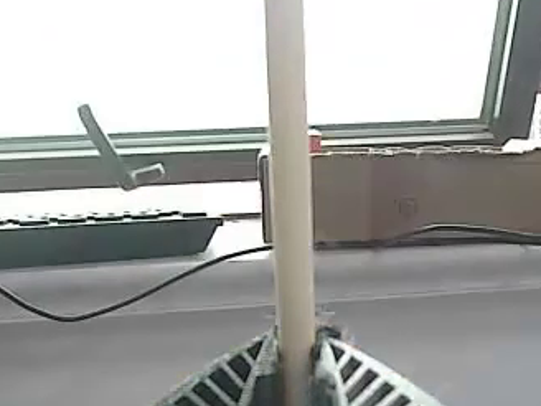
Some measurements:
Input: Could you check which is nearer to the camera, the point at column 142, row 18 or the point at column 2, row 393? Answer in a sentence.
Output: Measured from the camera, the closer of the point at column 142, row 18 and the point at column 2, row 393 is the point at column 2, row 393.
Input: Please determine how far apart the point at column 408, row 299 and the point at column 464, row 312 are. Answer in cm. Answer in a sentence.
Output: The 3D distance between the point at column 408, row 299 and the point at column 464, row 312 comes to 3.6 centimetres.
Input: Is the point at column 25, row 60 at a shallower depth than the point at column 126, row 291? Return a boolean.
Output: false
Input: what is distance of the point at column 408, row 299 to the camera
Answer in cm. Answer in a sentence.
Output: The point at column 408, row 299 appears at a camera distance of 44.6 centimetres.
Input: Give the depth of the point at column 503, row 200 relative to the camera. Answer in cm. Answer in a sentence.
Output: The camera's distance to the point at column 503, row 200 comes out to 41.4 centimetres.
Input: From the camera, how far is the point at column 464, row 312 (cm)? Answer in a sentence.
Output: The depth of the point at column 464, row 312 is 44.9 centimetres.
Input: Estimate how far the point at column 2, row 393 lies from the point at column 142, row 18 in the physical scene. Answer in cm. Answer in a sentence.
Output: The direct distance between the point at column 142, row 18 and the point at column 2, row 393 works out to 42.4 centimetres.
